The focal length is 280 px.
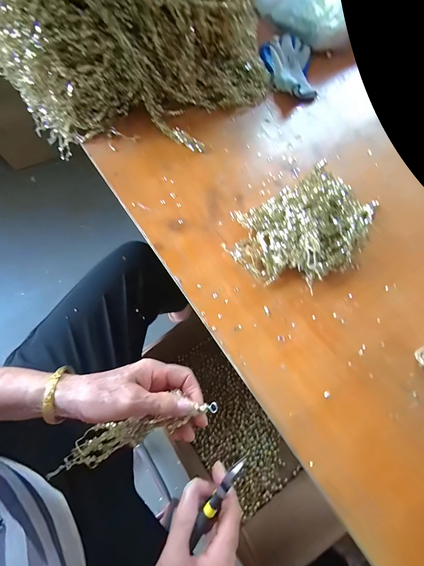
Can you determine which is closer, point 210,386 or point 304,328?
point 304,328

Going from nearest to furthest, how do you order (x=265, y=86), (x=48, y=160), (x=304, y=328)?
1. (x=304, y=328)
2. (x=265, y=86)
3. (x=48, y=160)

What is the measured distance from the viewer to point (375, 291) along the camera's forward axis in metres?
0.38

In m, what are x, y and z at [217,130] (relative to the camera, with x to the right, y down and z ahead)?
(0.010, -0.267, 0.485)

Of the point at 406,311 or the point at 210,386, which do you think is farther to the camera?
the point at 210,386

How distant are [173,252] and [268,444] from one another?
27.16 inches

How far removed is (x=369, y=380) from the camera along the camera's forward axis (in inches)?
12.90

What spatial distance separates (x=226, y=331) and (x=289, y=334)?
0.08m

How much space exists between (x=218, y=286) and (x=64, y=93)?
0.37m

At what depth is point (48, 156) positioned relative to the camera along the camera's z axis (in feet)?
3.44

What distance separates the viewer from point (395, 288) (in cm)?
38.4

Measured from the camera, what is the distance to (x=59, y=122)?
17.71 inches

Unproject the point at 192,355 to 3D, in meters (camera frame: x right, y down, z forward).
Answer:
(-0.062, 0.233, 0.894)

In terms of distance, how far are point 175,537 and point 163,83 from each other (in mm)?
585

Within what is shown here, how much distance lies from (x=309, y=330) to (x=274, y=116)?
40.4 cm

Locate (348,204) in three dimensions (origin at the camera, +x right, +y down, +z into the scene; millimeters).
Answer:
(196, -112, 397)

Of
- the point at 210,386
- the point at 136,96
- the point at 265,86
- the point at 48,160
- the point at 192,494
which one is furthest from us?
the point at 48,160

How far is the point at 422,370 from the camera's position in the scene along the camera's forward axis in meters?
0.33

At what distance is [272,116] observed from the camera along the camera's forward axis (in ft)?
1.69

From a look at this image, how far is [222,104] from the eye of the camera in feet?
1.64

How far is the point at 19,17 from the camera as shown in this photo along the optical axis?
1.201 ft

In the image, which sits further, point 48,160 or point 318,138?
point 48,160

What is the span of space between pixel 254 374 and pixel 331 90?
572 mm
